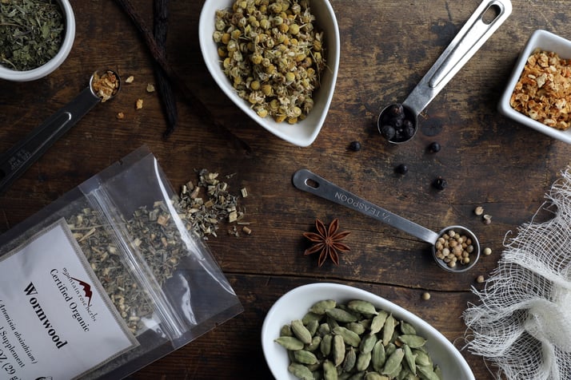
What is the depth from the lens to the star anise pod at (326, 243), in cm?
53.6
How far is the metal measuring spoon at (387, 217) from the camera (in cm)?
53.8
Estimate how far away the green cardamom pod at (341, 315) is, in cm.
52.0
